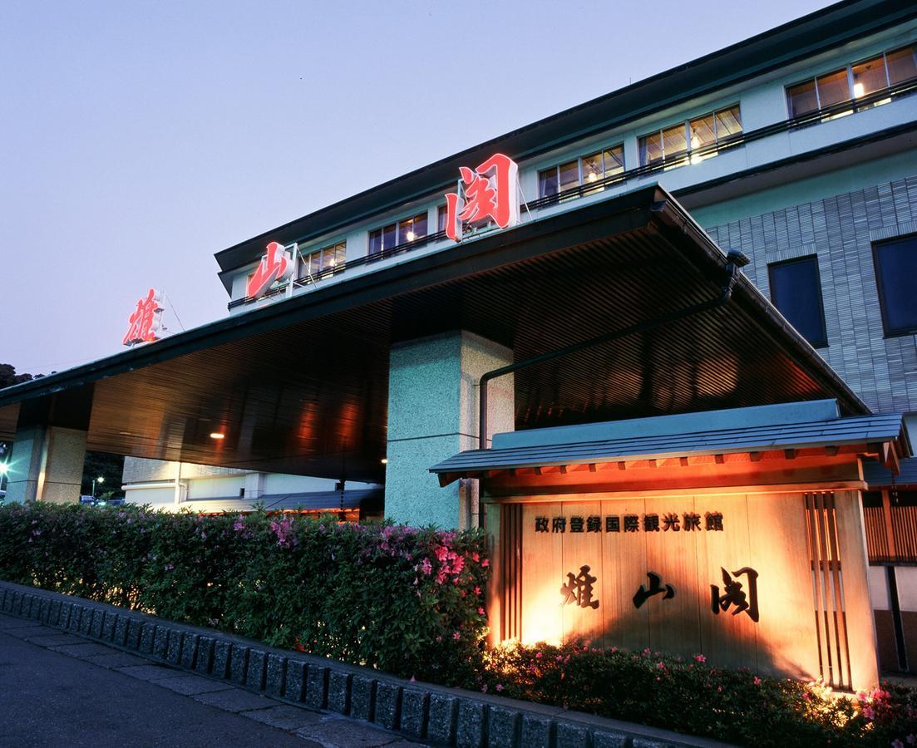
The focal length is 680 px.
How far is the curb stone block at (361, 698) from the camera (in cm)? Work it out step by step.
Edge pixels: (364, 677), (359, 719)
Physical size ≈ 36.6 cm
Apparent size = √((364 - 359)² + (719 - 677)²) = 42 px
Depth = focal length × physical size / apparent size = 680 × 36.6 / 42 = 592.6 cm
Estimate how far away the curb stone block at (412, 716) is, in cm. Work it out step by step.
Edge pixels: (416, 688), (412, 736)
Physical size ≈ 38.4 cm
Apparent size = √((416 - 412)² + (736 - 688)²) = 48 px
Depth = focal length × physical size / apparent size = 680 × 38.4 / 48 = 544.0 cm
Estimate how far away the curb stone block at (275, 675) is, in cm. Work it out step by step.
Edge pixels: (276, 654), (273, 696)
Physical size ≈ 40.0 cm
Apparent size = √((276 - 273)² + (696 - 654)²) = 42 px
Depth = focal length × physical size / apparent size = 680 × 40.0 / 42 = 647.6 cm
